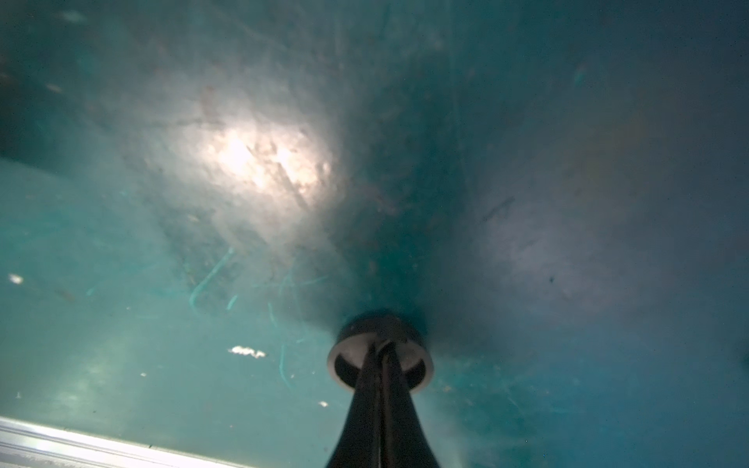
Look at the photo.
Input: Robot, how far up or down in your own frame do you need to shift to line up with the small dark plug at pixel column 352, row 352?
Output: Roughly 9 mm up.
